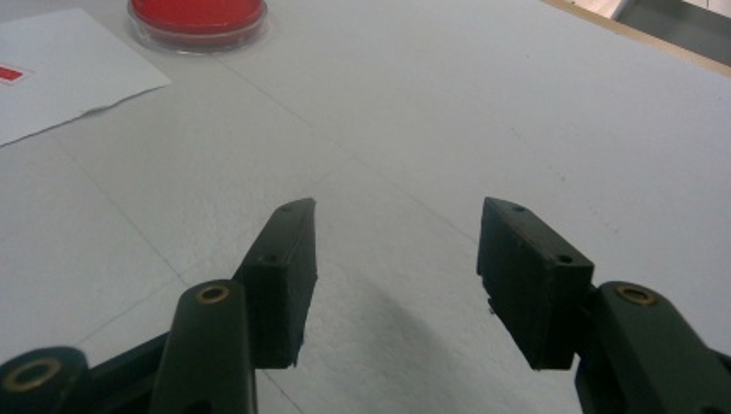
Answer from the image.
The picture puts pixel (x=218, y=199) at a depth of 152 mm.
The picture puts pixel (x=166, y=221) at a depth of 142 mm.
The picture puts pixel (x=150, y=114) at a depth of 178 mm.
